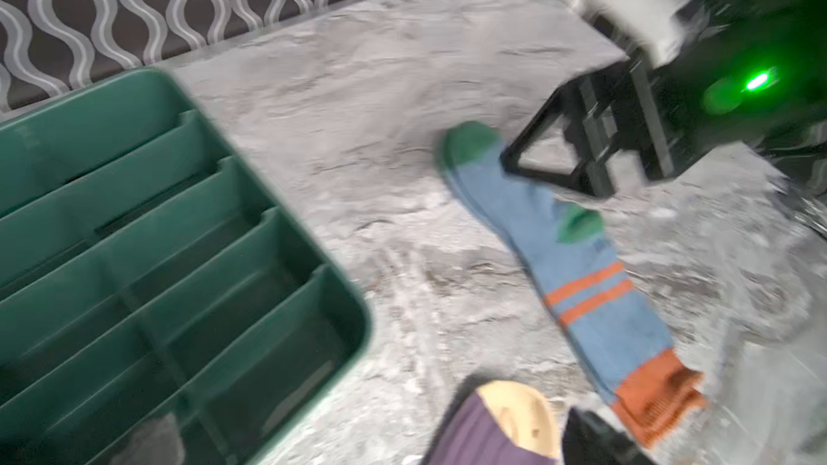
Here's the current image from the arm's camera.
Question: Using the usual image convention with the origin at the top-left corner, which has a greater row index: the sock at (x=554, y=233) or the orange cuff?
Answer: The orange cuff

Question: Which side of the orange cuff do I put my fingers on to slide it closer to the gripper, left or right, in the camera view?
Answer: Right

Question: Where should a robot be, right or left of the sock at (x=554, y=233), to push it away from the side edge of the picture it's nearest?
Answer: Right

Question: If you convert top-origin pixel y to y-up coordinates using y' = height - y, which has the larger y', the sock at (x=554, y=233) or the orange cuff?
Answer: The sock

